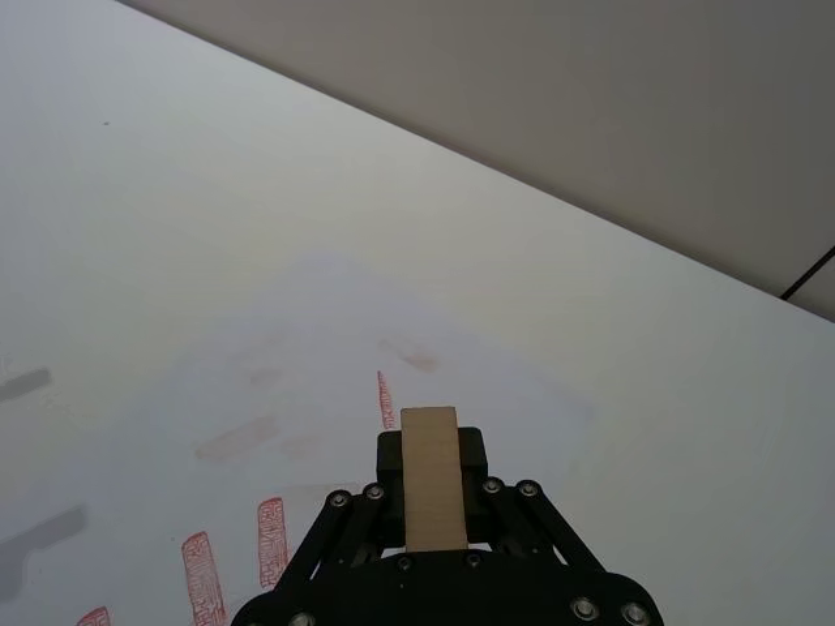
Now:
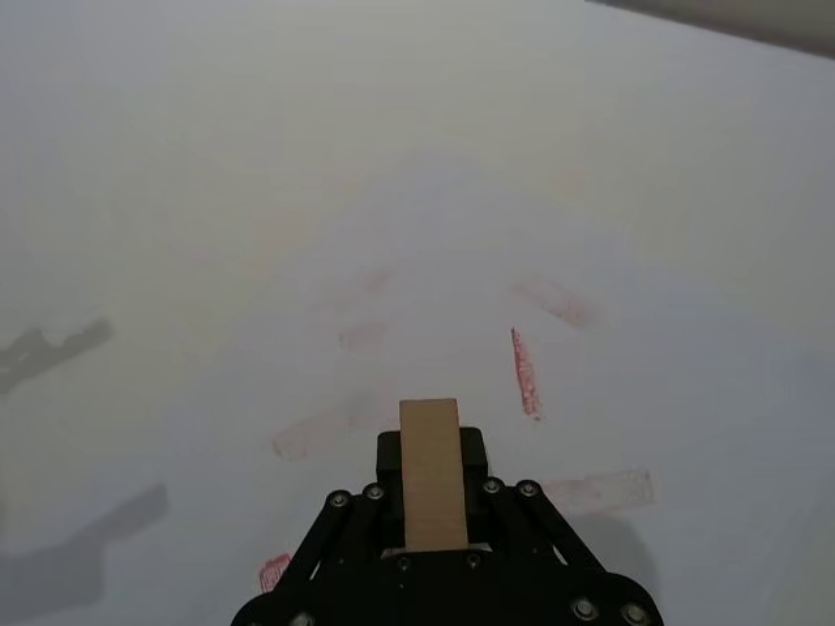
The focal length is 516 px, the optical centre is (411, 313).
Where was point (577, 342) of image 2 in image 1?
[423, 382]
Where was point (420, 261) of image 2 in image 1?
[316, 316]
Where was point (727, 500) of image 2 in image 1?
hidden
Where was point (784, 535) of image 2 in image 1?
hidden
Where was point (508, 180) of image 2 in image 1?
[388, 261]
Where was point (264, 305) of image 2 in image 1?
[190, 342]
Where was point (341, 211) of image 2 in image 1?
[258, 273]
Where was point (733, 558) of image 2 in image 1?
hidden
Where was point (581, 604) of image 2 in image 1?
on the gripper
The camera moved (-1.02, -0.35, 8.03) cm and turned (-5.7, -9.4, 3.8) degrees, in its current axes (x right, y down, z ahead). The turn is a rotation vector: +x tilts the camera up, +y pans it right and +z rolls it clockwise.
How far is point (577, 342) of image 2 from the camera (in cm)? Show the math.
Match in image 1: (423, 382)
Lens distortion: small
With the camera's turn undone = (423, 382) rotated by (5.7, 9.4, -3.8) degrees = (511, 327)
Shift in x = 511 - 577 = -66 px
Pixels from centre = 511 - 411 = 100 px
Depth = (focal length * move right - pixels from centre * move ahead) / shift = (516 * (-1.02) - 100 * 8.03) / (-66) = (-526.32 - 803) / (-66) = -1329.32 / (-66) = 20.1 cm
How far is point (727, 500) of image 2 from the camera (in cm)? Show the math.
Match in image 1: hidden, so can't triangulate
Depth ~ 17.2 cm
